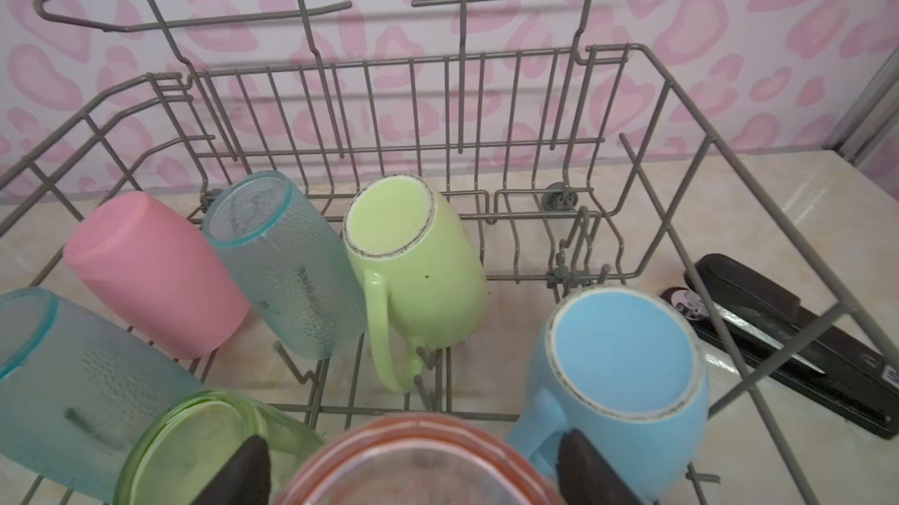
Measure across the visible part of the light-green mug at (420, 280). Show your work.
Physical size ≈ 11.1 cm
Edge pixels: (394, 175), (437, 349)
Apparent size = √((437 − 394)² + (349 − 175)²) = 179 px
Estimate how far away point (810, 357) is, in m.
0.268
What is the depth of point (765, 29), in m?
0.402
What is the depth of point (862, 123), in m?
0.456
